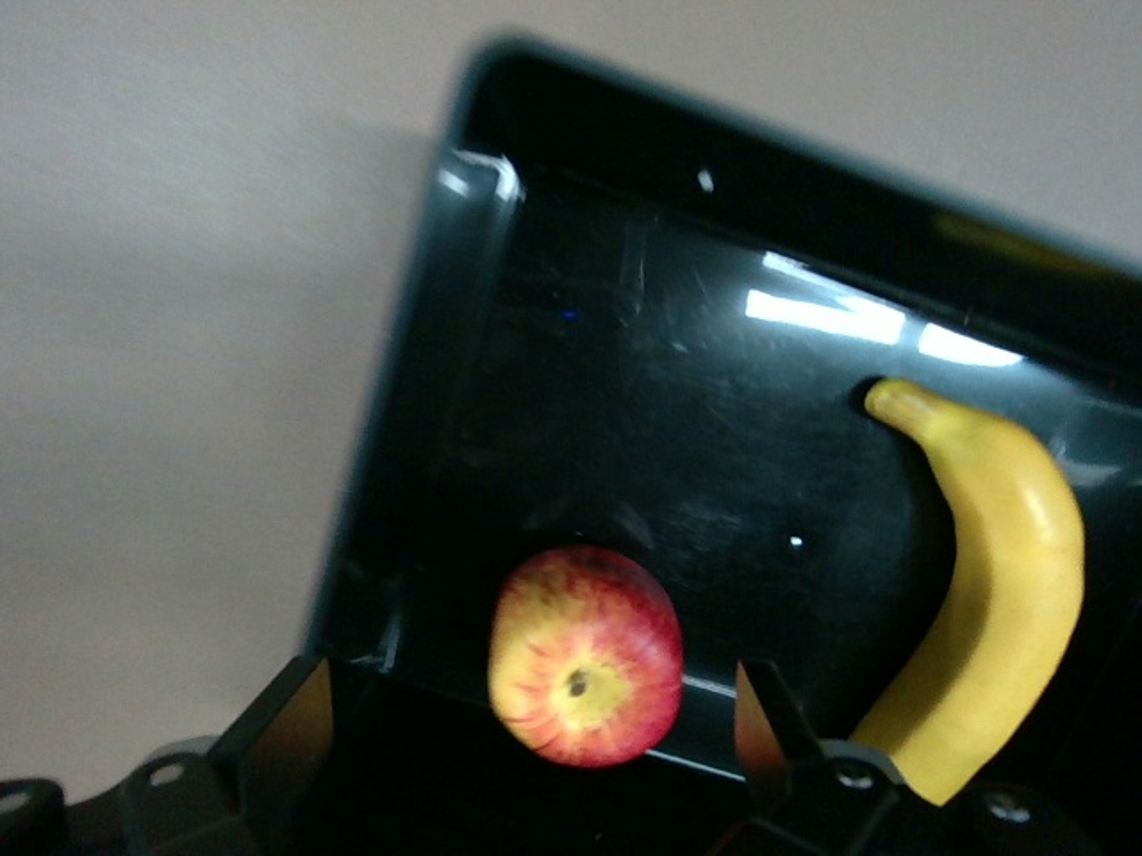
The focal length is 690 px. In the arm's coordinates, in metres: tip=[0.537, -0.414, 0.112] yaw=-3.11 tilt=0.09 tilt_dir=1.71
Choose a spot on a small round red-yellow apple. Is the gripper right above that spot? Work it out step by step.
Small round red-yellow apple: at (586, 655)
Where the gripper would land: (544, 582)
Error right in the picture ≈ 0.013 m
Error up in the picture ≈ -0.018 m
Picture right, in the arm's axes = (cos(yaw), sin(yaw)) = (cos(-3.11), sin(-3.11)) = (-1.000, -0.032)
Picture up, in the arm's axes = (-sin(yaw), cos(yaw)) = (0.032, -1.000)
Move = error right × picture right + error up × picture up = 0.013 × (-1.000, -0.032) + (-0.018) × (0.032, -1.000) = (-0.014, 0.018) m
New position = tip + move = (0.537, -0.414) + (-0.014, 0.018) = (0.523, -0.396) m
Length of the move = √((-0.014)² + 0.018²) = 0.023 m
Lined up (within 0.02 m)? 0.023 ≥ 0.02, so no
